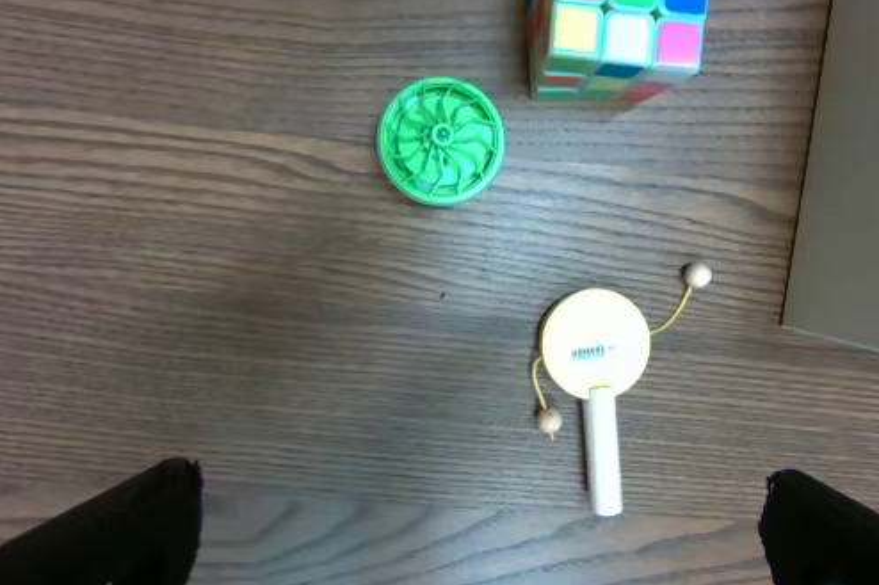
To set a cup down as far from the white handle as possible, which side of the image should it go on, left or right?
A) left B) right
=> A
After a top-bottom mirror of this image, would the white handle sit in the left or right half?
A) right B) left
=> A
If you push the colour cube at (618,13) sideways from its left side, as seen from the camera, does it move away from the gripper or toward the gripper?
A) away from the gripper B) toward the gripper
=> A
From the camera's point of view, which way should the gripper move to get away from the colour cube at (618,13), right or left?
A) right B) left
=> B
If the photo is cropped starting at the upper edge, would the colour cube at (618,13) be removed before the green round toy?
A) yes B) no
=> A
